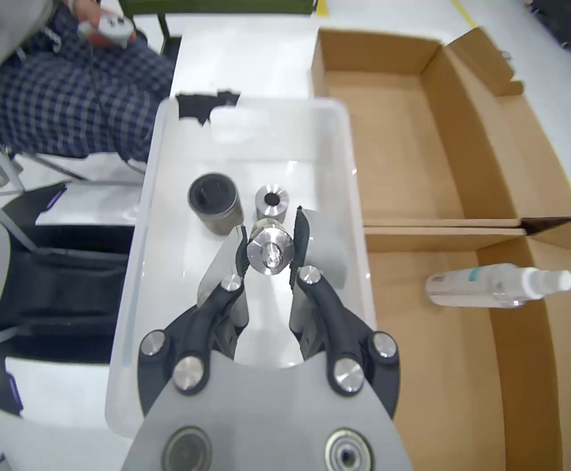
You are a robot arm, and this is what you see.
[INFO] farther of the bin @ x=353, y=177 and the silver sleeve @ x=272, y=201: silver sleeve
